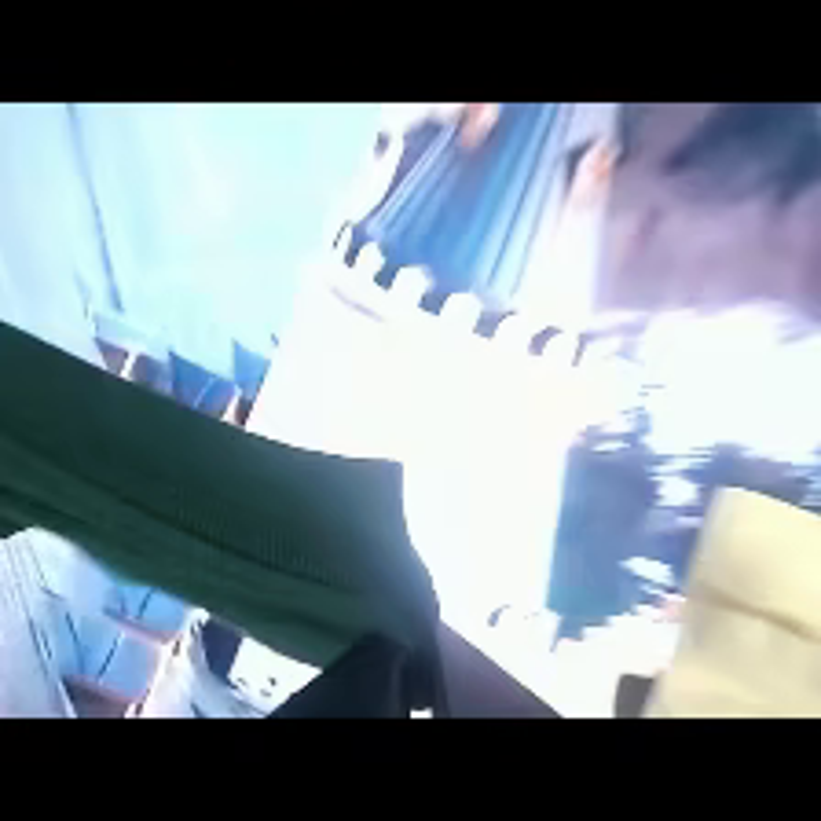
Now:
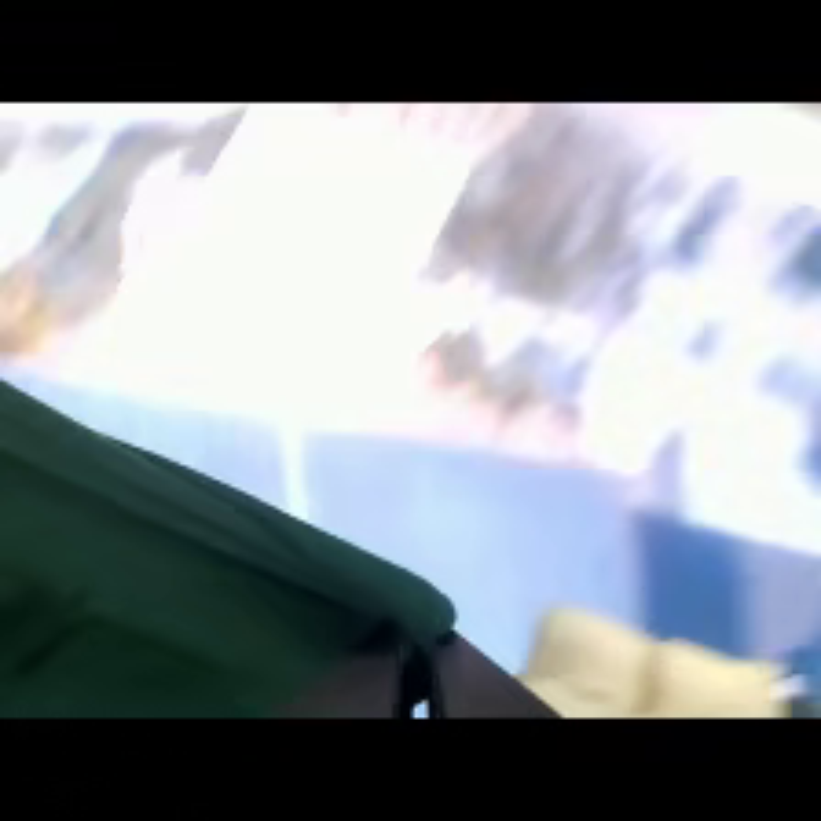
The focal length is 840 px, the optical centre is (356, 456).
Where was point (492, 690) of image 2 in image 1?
on the gripper
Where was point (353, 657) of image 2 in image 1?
on the gripper
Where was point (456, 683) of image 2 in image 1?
on the gripper
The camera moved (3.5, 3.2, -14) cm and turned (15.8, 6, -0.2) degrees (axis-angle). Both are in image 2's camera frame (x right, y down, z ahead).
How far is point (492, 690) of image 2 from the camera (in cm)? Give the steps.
Match in image 1: it moves with the camera, so can't triangulate
Depth ≈ 12.4 cm
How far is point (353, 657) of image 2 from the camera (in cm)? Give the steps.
Match in image 1: it moves with the camera, so can't triangulate
Depth ≈ 13.9 cm
